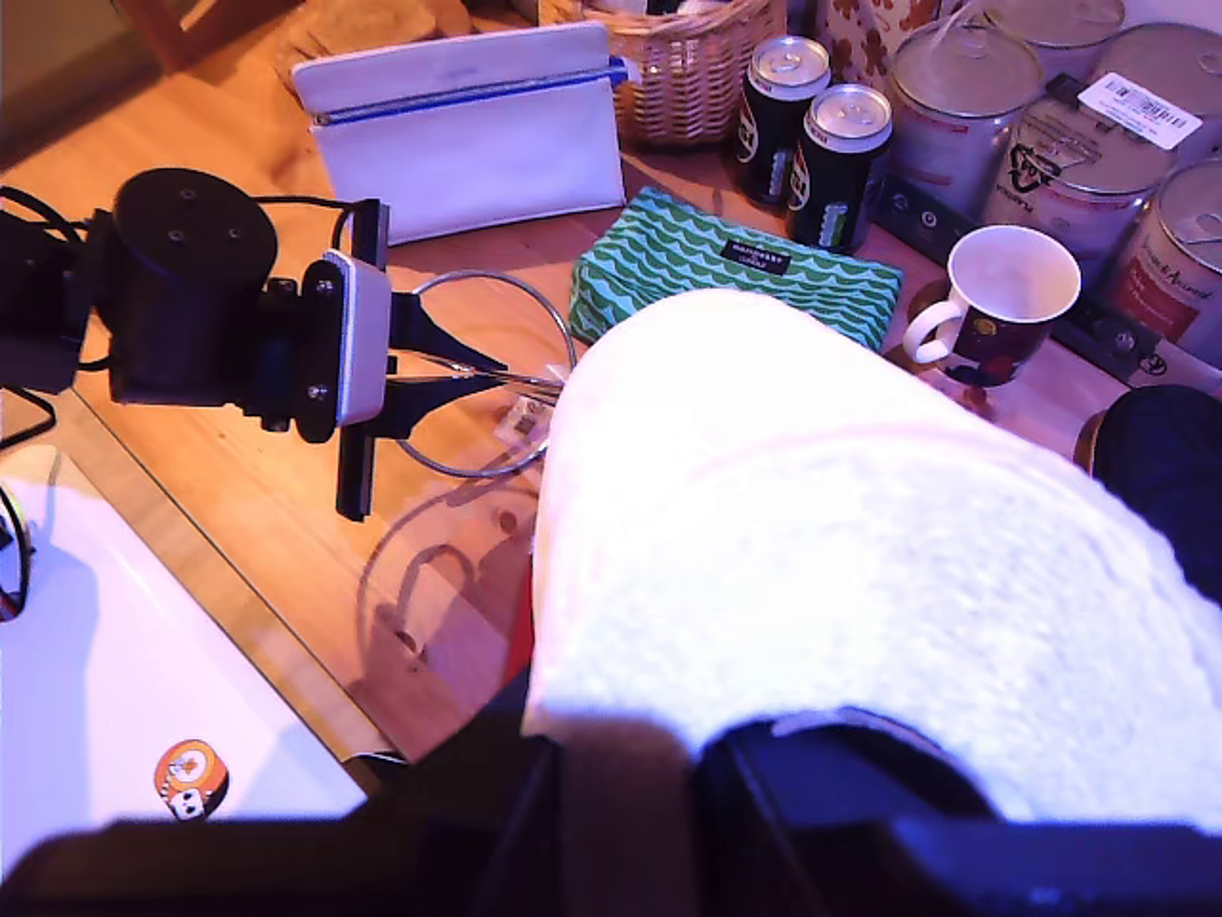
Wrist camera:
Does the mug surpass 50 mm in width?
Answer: yes
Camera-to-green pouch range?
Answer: 660 mm
